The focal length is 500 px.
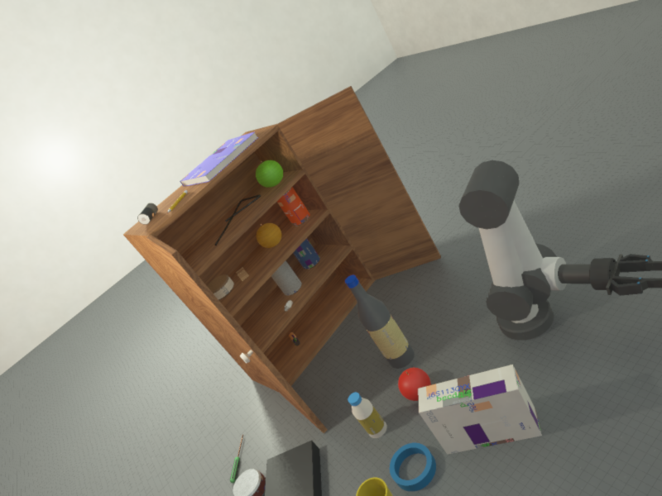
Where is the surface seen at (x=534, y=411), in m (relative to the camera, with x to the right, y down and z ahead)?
(0.417, 0.336, 1.037)

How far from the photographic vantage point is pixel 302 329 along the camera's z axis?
172.0cm

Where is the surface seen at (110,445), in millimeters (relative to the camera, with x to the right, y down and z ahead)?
(-784, 702, 1794)

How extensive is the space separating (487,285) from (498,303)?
257 mm

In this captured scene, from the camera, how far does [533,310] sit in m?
1.212

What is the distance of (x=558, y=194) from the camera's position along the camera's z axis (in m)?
1.604

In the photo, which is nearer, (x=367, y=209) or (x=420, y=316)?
(x=420, y=316)

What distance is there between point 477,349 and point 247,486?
2.217ft

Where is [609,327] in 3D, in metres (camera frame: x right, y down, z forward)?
(0.625, 0.179, 1.133)

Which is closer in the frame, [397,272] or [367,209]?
[367,209]

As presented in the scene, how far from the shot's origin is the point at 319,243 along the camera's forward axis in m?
1.798

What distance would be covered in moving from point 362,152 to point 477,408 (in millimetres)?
792

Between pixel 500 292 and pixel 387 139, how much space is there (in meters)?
1.743

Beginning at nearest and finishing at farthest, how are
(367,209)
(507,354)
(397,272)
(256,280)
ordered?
(507,354) → (256,280) → (367,209) → (397,272)

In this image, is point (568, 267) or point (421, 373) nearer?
point (568, 267)

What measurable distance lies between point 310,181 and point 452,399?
0.808m

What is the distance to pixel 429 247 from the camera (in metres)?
1.638

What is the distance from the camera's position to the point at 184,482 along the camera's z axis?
144.7cm

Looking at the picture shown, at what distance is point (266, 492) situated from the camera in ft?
3.976

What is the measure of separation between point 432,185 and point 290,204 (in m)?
0.754

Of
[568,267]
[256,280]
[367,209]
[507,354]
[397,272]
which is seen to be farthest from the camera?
[397,272]

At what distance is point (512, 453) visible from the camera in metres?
1.020

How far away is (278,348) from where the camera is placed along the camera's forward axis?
5.591 ft
